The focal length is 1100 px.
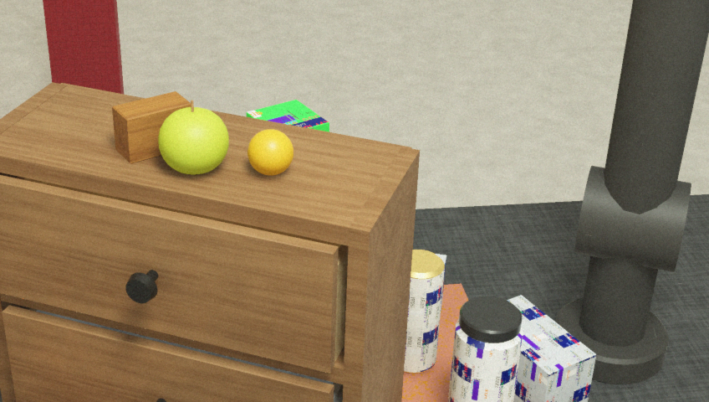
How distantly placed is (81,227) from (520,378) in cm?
48.0

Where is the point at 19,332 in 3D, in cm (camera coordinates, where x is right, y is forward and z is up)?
(-32.2, 105.8, -12.6)

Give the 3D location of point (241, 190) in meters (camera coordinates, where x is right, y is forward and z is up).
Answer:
(-0.096, 0.936, 0.009)

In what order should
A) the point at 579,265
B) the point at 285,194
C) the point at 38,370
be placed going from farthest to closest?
1. the point at 579,265
2. the point at 38,370
3. the point at 285,194

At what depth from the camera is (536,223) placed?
1.502m

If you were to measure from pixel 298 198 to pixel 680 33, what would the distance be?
0.391 m

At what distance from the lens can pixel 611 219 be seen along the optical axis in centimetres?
113.3

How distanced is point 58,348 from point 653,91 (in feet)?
2.031

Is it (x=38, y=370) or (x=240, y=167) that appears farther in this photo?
(x=38, y=370)

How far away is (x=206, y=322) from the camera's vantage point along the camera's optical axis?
97.4cm

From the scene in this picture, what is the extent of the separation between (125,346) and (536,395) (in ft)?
1.376

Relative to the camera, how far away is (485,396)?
42.45 inches

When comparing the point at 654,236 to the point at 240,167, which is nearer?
the point at 240,167

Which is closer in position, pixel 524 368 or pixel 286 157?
pixel 286 157

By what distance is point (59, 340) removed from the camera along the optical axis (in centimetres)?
104.5

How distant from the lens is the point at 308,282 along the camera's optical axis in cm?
91.6

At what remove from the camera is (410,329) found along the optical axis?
3.879 ft

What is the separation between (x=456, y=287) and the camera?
1363 millimetres

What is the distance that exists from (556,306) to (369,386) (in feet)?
1.349

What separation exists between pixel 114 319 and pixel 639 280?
1.798 feet

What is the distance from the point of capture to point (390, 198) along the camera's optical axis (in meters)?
0.932

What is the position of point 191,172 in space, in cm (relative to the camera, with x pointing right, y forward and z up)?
(-13.9, 94.1, 2.4)

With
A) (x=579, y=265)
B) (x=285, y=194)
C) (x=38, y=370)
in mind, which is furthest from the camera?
(x=579, y=265)
